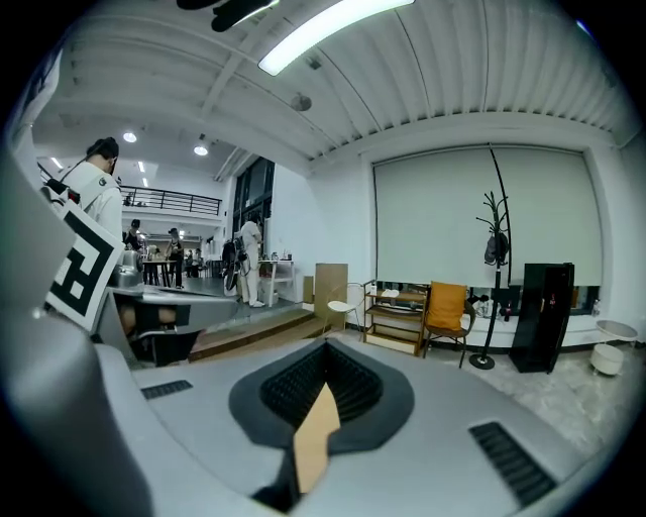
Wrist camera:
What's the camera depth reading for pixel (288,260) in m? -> 2.60 m.
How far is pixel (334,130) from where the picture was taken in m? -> 1.88 m.
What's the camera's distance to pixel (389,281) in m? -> 2.09 m.
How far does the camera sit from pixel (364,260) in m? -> 2.11 m.
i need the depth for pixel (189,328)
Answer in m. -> 0.10 m.
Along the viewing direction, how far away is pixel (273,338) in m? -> 1.73 m.
